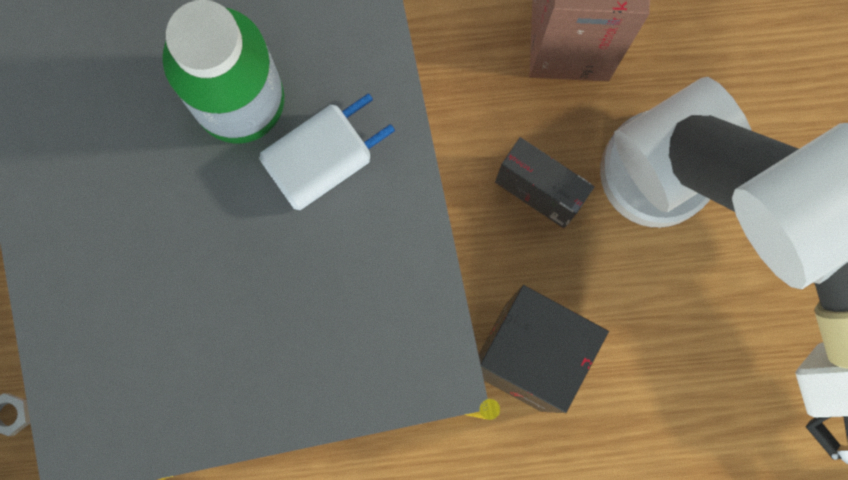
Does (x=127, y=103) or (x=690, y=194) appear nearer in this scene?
(x=127, y=103)

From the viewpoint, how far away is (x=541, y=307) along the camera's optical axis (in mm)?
939

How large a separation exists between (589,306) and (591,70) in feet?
0.687

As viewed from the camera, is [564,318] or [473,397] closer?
[473,397]

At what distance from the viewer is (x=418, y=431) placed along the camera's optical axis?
1.118 meters

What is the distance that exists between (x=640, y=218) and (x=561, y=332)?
0.710ft

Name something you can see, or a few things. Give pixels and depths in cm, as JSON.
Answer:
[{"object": "plug", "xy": [319, 154], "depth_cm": 61.4}]

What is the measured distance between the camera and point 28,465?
1.112 metres

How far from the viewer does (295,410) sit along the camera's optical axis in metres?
0.621

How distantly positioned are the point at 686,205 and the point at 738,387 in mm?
169

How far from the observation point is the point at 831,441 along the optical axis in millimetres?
1017

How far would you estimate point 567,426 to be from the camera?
44.08 inches

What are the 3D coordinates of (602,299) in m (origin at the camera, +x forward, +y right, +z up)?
(1.134, 0.159, -0.053)

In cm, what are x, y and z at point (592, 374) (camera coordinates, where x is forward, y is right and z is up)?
(112.6, 14.9, -11.9)

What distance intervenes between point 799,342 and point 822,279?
0.215 metres

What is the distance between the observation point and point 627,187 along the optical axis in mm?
1112

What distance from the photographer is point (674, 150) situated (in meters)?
0.980
